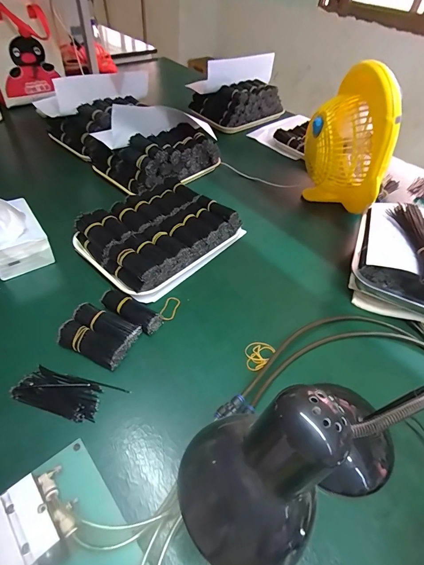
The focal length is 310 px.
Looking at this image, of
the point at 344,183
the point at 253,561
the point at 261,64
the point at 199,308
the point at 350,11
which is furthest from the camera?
the point at 350,11

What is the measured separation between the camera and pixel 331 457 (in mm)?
182

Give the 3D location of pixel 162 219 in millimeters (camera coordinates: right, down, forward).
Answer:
(-98, -124, 610)

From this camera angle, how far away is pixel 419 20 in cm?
177.4

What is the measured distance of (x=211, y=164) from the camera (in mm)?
835

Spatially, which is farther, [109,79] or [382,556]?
[109,79]

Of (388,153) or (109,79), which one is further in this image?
(109,79)

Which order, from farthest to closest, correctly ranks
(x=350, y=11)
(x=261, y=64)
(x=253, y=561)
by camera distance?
(x=350, y=11) → (x=261, y=64) → (x=253, y=561)

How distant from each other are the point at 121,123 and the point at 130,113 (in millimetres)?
28

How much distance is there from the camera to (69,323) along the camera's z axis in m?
0.469

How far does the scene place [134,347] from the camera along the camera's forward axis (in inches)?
18.94

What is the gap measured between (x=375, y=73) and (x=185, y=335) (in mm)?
613

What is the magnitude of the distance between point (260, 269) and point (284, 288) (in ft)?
0.207

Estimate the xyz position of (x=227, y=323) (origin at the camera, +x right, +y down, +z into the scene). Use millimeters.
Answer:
(27, 72, 532)

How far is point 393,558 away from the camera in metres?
0.336

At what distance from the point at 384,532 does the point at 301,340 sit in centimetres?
25.1

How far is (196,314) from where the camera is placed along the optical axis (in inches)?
21.10

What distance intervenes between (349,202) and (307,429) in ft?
2.224

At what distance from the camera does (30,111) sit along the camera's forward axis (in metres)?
1.016

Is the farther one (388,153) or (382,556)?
(388,153)

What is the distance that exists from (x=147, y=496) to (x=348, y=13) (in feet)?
9.553

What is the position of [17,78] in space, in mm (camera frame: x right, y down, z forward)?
(-617, -648, 978)

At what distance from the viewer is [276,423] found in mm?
200
